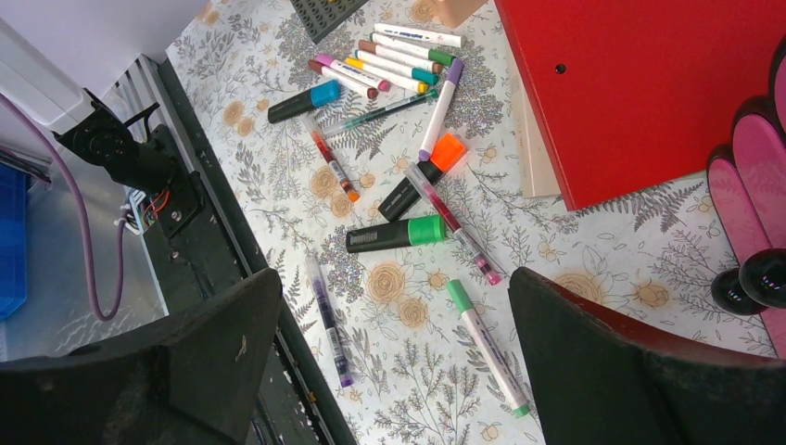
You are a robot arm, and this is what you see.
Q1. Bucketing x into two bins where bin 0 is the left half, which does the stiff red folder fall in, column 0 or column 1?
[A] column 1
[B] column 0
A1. [A]

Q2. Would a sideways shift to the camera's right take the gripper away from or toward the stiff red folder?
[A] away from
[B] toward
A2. [B]

